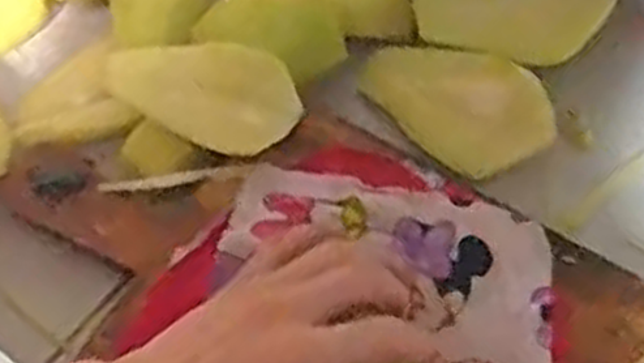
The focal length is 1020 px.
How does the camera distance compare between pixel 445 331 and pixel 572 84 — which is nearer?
pixel 445 331

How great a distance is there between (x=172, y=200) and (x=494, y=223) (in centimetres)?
17.4

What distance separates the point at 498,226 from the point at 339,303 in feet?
0.377

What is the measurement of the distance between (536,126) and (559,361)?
13.7cm

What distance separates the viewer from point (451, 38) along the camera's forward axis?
59.2cm

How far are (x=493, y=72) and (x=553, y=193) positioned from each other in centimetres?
7.7

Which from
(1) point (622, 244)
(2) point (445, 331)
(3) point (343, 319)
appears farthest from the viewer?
(1) point (622, 244)

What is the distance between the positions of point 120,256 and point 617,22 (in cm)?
31.9

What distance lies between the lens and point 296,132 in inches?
22.02

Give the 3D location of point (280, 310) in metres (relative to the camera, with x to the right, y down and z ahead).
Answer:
(-0.017, 0.055, 0.451)

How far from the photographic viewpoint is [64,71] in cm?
61.3

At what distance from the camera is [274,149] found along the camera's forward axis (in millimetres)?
557

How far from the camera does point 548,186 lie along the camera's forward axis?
576mm

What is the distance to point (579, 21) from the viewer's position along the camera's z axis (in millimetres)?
568

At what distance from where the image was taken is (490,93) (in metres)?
0.565

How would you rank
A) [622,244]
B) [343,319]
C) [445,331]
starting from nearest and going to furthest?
[343,319]
[445,331]
[622,244]

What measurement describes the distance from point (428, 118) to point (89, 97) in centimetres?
19.6

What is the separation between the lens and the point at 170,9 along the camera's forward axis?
0.620m

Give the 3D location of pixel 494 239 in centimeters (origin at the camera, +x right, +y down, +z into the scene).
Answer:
(8.9, 3.0, 52.6)

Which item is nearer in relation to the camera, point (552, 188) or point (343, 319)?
point (343, 319)

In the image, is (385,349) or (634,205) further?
(634,205)

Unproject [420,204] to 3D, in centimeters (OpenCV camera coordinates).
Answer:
(5.2, 1.2, 53.8)

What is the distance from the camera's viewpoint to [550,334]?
0.507 m
